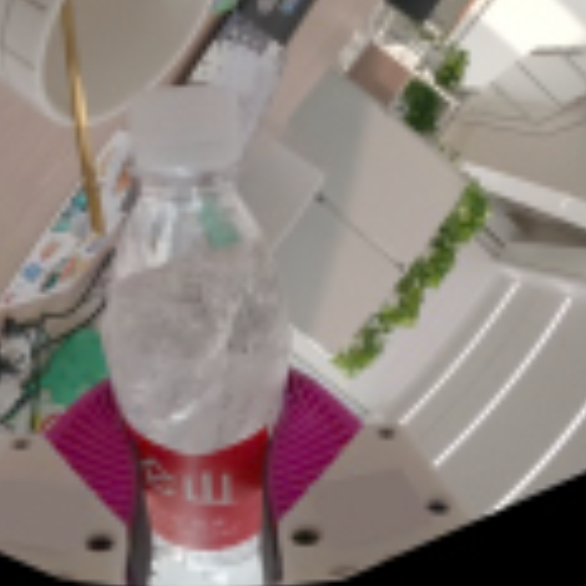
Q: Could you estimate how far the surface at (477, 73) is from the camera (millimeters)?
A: I'd estimate 4852 millimeters.
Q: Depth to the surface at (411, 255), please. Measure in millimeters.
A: Maybe 2912 millimeters.
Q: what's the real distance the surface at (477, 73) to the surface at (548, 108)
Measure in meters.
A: Approximately 1.09 meters.
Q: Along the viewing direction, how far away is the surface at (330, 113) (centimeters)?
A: 275 centimeters from the camera.
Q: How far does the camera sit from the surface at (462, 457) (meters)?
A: That's 7.00 meters.
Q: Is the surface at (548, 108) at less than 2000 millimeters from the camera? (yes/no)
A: no
